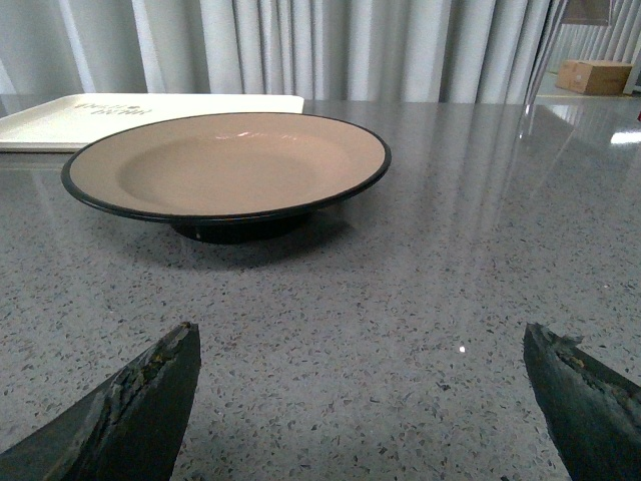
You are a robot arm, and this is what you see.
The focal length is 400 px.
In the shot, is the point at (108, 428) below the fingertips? Yes.
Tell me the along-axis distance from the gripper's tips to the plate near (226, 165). Approximately 0.256 m.
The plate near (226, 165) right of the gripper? No.
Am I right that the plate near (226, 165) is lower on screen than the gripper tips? No.
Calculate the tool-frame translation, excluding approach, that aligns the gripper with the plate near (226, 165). 0.090 m to the left and 0.043 m down.
